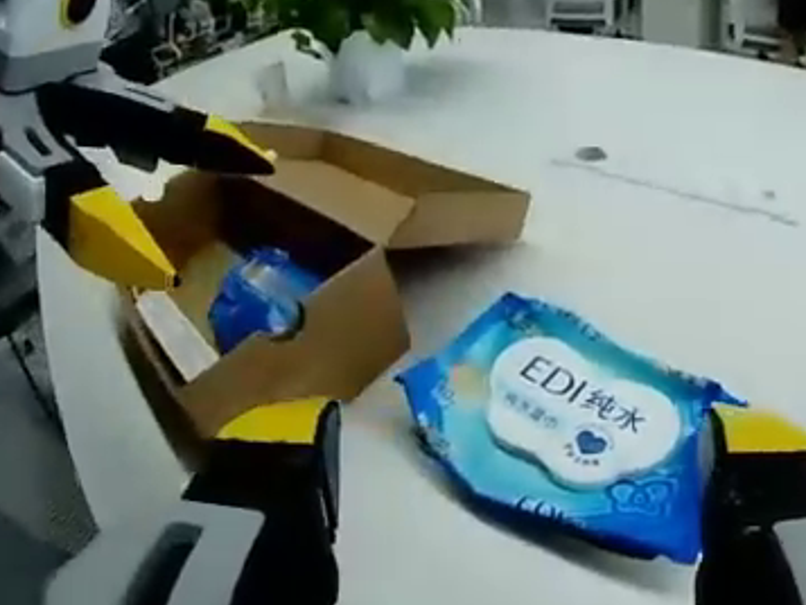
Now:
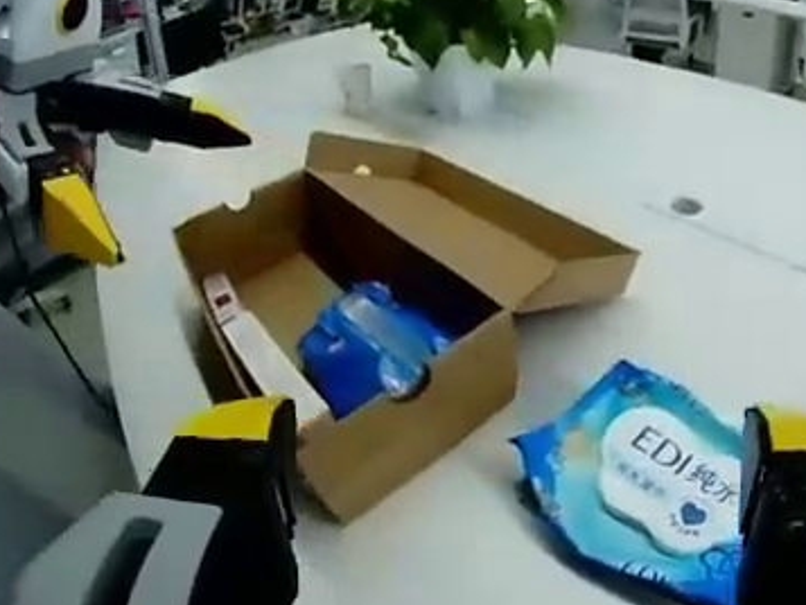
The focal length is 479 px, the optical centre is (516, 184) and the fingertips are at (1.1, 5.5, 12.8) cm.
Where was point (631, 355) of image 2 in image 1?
[517, 287]
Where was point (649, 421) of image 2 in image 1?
[539, 350]
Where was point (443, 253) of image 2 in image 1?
[338, 213]
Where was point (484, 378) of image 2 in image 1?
[363, 317]
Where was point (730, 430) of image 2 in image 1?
[628, 354]
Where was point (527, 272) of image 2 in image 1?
[399, 212]
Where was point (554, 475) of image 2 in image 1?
[441, 410]
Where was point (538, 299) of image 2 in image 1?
[410, 235]
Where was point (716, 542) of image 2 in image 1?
[623, 473]
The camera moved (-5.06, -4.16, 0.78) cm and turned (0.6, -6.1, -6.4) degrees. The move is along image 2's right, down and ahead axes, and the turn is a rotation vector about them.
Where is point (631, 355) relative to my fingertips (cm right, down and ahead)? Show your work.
Same point in image 1: (517, 287)
Lens distortion: too large to triangulate
Depth ≈ 35.0 cm
Right of the camera ≈ 9.0 cm
Down from the camera ≈ 13.3 cm
Offset = (right, down, depth) - fingertips = (9.0, 13.3, 35.0) - (1.1, 5.5, 12.8) = (7.9, 7.8, 22.2) cm
Would closing now pinch that exact spot? no
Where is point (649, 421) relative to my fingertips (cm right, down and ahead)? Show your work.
Same point in image 1: (539, 350)
Lens distortion: too large to triangulate
Depth ≈ 26.0 cm
Right of the camera ≈ 8.1 cm
Down from the camera ≈ 14.5 cm
Offset = (right, down, depth) - fingertips = (8.1, 14.5, 26.0) - (1.1, 5.5, 12.8) = (7.0, 9.0, 13.2) cm
Would closing now pinch that exact spot? no
